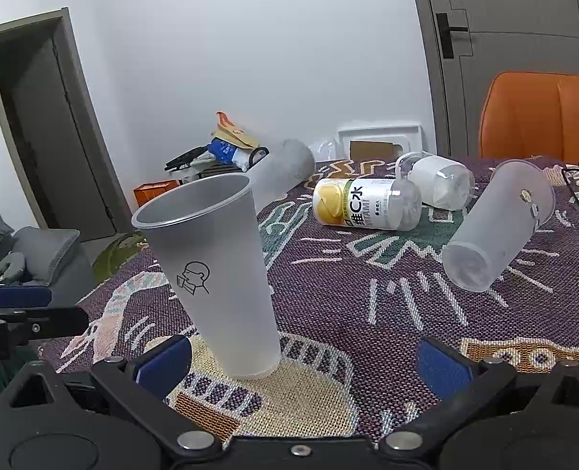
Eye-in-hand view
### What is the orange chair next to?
The orange chair is next to the table with the patterned cloth.

### Does the spot at [294, 296] lie beyond 61 centimeters of the camera? (Y/N)
N

### Guess how far the lemon-label bottle at [366, 209] is from the lens.
about 40.4 centimeters

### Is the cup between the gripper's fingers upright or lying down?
The cup between the gripper's fingers is standing upright.

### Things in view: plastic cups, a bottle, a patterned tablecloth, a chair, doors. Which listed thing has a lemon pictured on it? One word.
Bottle

### Measure the straight-line distance from the lemon-label bottle at [366, 209] to the spot at [55, 204].
about 333.7 centimeters

### Estimate depth: the spot at [144, 184].
about 264.5 centimeters

